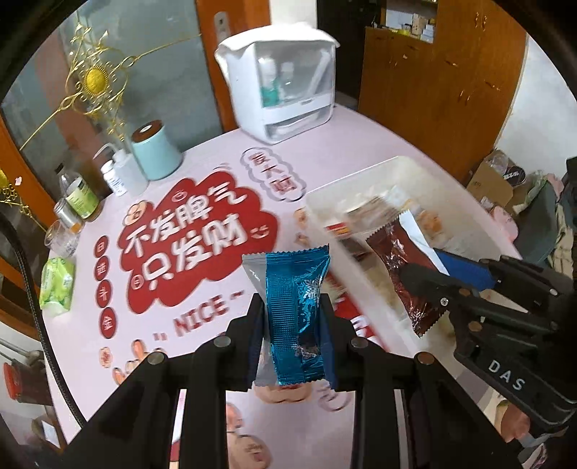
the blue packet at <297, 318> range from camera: 11.1 cm
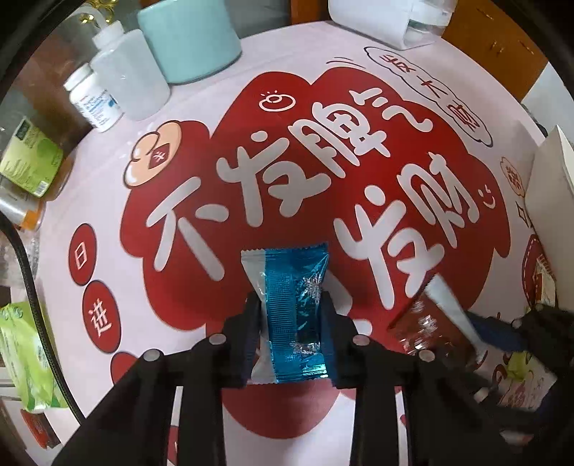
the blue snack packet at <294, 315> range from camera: 10.9 cm
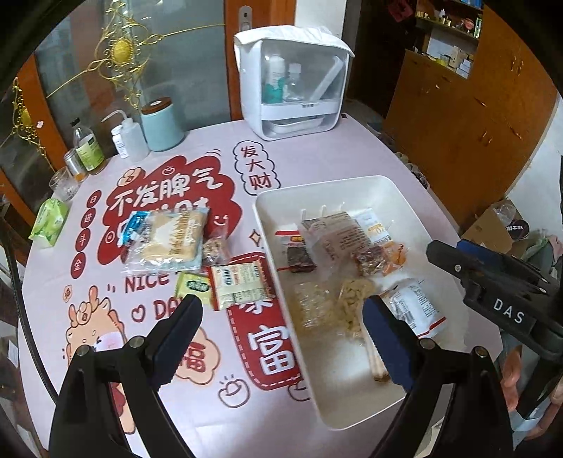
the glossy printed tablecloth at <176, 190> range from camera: 42.3 cm
